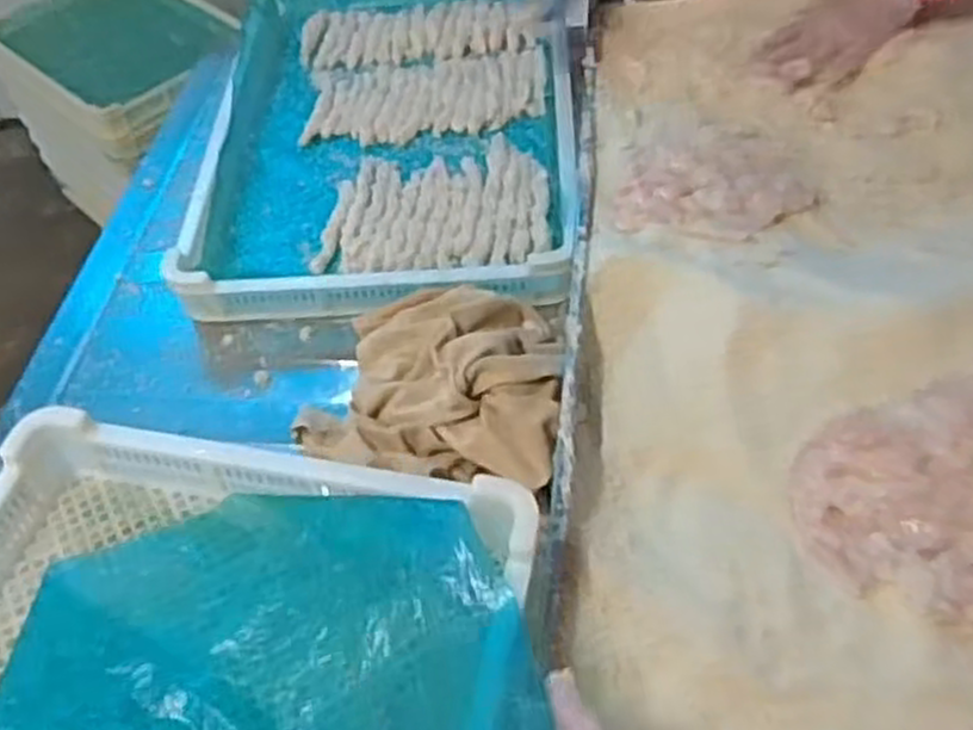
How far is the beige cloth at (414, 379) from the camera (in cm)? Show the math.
Endpoints: (292, 427), (558, 427)
Real size ≈ 22.0 cm
Apparent size = 558 − 292 = 266 px
Focal length ≈ 940 px
Depth = focal length × real size ÷ apparent size = 940 × 22.0 ÷ 266 = 77.7 cm
